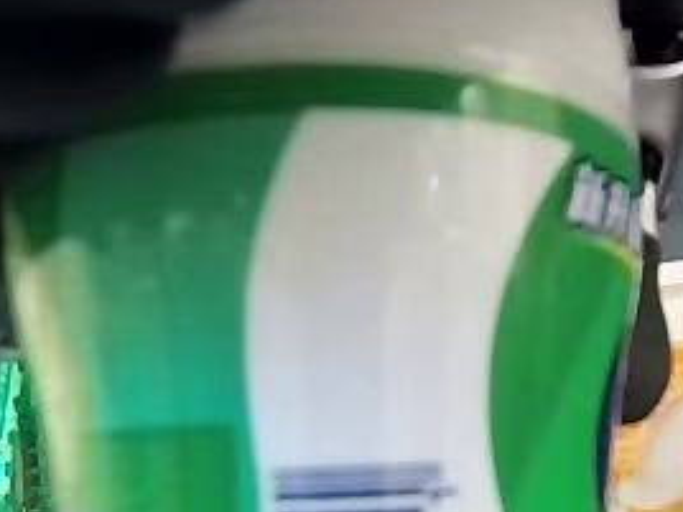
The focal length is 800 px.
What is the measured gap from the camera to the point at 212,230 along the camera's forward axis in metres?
0.055

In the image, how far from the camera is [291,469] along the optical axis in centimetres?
5.1

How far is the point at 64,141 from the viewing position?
2.37 inches

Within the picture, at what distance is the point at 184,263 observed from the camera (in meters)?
0.055

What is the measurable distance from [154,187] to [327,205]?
0.039ft

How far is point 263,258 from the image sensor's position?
5.4 centimetres

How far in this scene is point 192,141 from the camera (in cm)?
5.6

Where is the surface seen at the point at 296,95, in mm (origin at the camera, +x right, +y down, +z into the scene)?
(-3, -10, 55)

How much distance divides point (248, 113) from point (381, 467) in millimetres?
25

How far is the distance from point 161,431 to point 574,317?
0.100 ft

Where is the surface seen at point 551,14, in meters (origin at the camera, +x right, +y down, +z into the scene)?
(0.015, -0.017, 0.061)

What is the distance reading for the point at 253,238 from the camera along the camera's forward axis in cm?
5.4

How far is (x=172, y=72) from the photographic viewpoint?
5.7 centimetres
